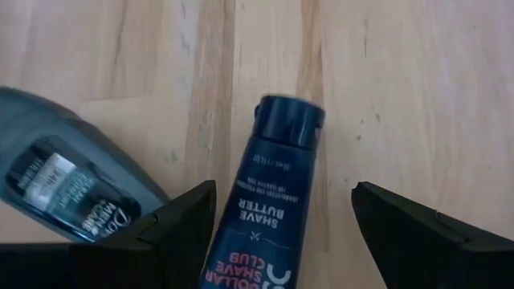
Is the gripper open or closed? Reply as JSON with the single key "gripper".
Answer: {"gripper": "open"}
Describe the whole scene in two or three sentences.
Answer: A dark blue Dollar Shave Club tube lies on a light wooden surface, between the two black fingers of a gripper. To its left is a dark grey-green bottle or tube with a label, partly cut off by the edge of the photo.
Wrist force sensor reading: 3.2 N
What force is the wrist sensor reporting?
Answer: 3.2 N
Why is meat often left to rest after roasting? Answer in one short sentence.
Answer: Resting helps the meat keep its juices when it is cut.
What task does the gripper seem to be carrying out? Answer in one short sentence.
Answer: It seems to be picking up or setting down a dark blue tube of shave butter.
The spot seen at (261, 200) — depth in mm? Just the number.
Answer: 102
